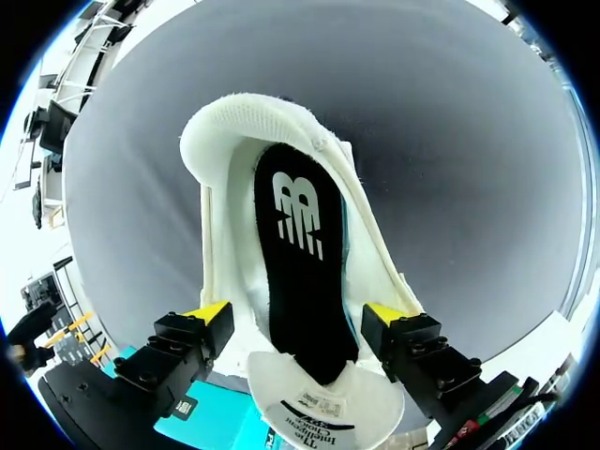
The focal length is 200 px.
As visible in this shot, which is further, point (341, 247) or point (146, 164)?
point (146, 164)

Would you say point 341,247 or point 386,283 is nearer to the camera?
point 386,283

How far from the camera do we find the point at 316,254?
0.130 metres

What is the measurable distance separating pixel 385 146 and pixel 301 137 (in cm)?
11.3

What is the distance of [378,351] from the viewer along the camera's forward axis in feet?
0.250

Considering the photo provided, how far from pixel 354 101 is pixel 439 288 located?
19.8 centimetres

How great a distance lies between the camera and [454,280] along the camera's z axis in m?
0.157

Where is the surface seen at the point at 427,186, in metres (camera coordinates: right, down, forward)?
(0.113, -0.038, 0.145)

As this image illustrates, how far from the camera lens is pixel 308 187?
0.386 ft

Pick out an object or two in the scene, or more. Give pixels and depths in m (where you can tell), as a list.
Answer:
- shoe (245,123)
- white tongue (323,408)
- dark table (469,141)
- black insole (295,254): 0.134 m

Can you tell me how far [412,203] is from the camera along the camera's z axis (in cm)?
15.1

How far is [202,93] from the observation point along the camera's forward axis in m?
0.156

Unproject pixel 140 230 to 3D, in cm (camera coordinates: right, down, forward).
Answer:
(-21.7, 0.1, 20.8)

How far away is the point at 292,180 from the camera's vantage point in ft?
0.390

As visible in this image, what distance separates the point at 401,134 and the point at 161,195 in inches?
10.12

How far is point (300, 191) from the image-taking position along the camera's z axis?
0.394ft

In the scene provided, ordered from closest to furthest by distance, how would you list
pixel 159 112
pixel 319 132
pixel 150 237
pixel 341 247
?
pixel 319 132 < pixel 341 247 < pixel 159 112 < pixel 150 237

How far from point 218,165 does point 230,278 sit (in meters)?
0.064
